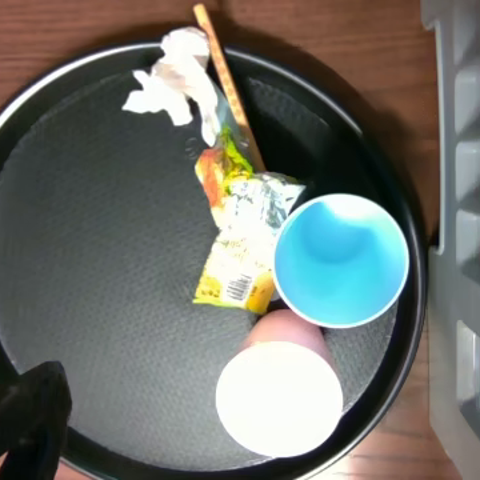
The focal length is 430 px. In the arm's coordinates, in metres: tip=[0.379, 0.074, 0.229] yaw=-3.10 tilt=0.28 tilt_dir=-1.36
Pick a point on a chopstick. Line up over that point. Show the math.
Chopstick: pixel (240, 111)
Going straight down, the gripper lands at: (304, 240)
Offset right in the image ≈ -0.043 m
Offset up in the image ≈ 0.087 m
Image right, in the arm's axes = (cos(yaw), sin(yaw)) = (cos(-3.10), sin(-3.10)) = (-0.999, -0.042)
Image up, in the arm's axes = (-sin(yaw), cos(yaw)) = (0.042, -0.999)
Move = offset right × image right + offset up × image up = -0.043 × (-0.999, -0.042) + 0.087 × (0.042, -0.999) = (0.047, -0.085) m
Goal = tip + move = (0.379, 0.074) + (0.047, -0.085) = (0.426, -0.011) m
Length of the move = √(0.047² + (-0.085)²) = 0.097 m
Lined up before moving (within 0.02 m)? 0.097 ≥ 0.02, so no
